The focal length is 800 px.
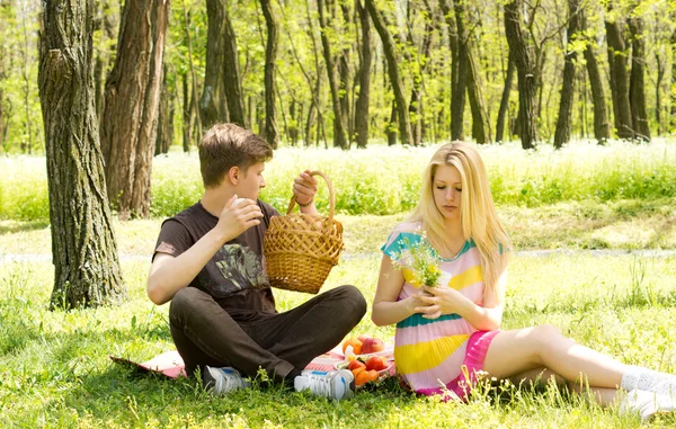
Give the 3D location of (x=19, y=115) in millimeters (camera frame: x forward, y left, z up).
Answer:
(48156, 19253, 5997)

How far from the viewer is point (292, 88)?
41500 millimetres

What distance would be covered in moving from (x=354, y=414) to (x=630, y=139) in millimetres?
17589

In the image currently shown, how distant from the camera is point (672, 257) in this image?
9.11 m

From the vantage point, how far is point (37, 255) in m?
10.9

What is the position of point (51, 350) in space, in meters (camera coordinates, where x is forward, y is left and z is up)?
(5.10, 1.84, -0.87)

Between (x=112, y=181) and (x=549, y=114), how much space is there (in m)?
46.7

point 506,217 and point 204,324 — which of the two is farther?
point 506,217

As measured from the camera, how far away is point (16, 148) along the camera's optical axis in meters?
54.9

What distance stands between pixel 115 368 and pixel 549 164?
11472 millimetres

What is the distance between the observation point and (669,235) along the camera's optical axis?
1098 centimetres

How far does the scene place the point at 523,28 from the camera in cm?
1714

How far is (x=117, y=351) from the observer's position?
5.09m

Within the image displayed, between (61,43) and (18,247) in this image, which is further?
(18,247)

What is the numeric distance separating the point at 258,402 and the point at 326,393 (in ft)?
1.17

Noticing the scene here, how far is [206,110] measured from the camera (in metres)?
16.4

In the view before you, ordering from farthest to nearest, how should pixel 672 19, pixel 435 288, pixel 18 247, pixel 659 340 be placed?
pixel 672 19 → pixel 18 247 → pixel 659 340 → pixel 435 288

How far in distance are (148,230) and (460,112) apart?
1063 centimetres

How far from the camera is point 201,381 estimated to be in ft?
13.7

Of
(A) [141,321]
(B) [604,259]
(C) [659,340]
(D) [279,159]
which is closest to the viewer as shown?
(C) [659,340]

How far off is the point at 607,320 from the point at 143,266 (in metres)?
5.84

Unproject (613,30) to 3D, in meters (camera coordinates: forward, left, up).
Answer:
(20.66, -7.15, 4.76)

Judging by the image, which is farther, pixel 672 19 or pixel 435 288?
pixel 672 19
